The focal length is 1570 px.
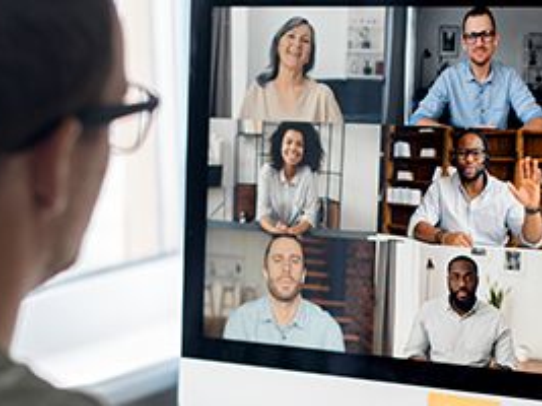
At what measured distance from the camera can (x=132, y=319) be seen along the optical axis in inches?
91.7

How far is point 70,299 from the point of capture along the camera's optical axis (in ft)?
7.24

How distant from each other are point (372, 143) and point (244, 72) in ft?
0.49

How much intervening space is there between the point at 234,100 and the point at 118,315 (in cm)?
81

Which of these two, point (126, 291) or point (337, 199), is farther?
point (126, 291)

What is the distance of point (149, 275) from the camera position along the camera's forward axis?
2361mm

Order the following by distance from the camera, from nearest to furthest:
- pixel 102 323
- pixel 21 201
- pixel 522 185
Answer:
pixel 21 201 < pixel 522 185 < pixel 102 323

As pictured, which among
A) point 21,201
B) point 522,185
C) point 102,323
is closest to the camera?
point 21,201

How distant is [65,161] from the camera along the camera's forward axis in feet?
2.87

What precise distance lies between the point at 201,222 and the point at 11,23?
2.54ft

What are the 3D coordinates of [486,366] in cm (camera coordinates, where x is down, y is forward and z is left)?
(15, 149, -20)

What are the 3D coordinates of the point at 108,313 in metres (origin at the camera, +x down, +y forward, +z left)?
(0.16, 2.28, 0.24)

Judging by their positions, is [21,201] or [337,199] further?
[337,199]

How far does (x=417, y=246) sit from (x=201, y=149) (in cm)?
24

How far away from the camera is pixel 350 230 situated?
1.52 meters

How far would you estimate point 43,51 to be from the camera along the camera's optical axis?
824 mm

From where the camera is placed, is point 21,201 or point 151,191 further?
point 151,191

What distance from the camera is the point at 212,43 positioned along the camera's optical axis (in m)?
1.55

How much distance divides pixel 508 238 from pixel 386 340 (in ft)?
0.51

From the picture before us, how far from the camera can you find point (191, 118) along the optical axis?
61.9 inches

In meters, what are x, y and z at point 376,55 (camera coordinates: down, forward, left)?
(-0.14, 1.50, -0.10)

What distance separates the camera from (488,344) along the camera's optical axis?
149 cm

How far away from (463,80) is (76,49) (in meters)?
0.69
